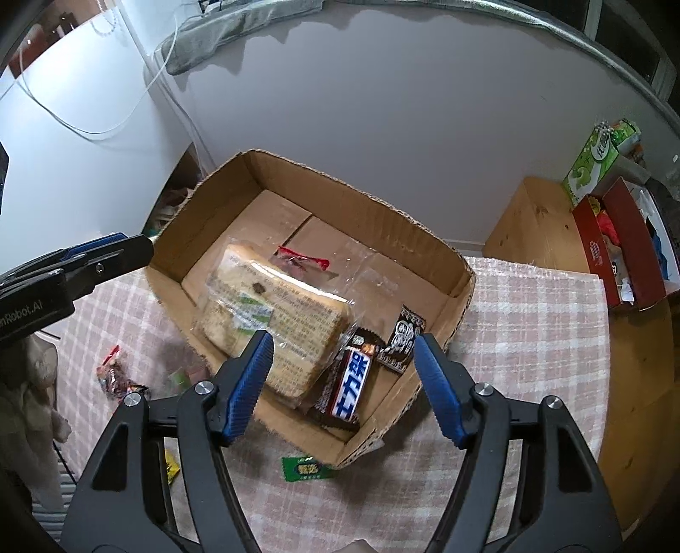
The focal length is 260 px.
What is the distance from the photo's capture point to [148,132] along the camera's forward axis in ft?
1.464

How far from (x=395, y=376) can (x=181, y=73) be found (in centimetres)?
72.6

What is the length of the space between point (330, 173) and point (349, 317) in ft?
2.073

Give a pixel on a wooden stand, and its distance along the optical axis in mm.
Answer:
(536, 221), 531 mm

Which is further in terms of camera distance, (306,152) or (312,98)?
(306,152)

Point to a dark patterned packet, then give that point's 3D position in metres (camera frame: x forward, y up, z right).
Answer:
(402, 336), at (0.191, -0.052, 0.046)

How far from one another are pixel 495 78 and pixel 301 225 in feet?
1.660

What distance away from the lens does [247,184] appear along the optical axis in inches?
10.90

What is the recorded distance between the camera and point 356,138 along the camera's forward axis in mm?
592

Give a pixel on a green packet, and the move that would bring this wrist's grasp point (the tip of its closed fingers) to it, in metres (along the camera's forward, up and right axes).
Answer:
(306,468), offset (0.039, -0.128, -0.030)

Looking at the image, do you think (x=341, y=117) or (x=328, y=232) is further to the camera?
(x=341, y=117)

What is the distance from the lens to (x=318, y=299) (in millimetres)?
164

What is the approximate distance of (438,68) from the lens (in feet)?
1.248

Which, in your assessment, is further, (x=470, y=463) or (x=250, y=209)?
(x=250, y=209)

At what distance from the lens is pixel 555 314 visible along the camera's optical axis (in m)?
0.196

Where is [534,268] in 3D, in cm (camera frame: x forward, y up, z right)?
(22.0, 0.0, 20.1)

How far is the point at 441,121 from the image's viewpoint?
50.1cm

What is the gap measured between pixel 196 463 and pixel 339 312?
0.414 ft

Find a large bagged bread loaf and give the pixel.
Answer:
(272, 315)

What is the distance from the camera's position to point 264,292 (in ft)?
0.573

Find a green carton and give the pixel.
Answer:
(595, 158)

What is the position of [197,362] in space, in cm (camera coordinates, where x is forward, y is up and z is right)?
(22.2, -9.3, -14.4)

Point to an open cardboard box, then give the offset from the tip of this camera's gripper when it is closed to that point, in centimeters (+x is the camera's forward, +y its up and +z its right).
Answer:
(204, 213), offset (12.0, 9.6, -14.8)
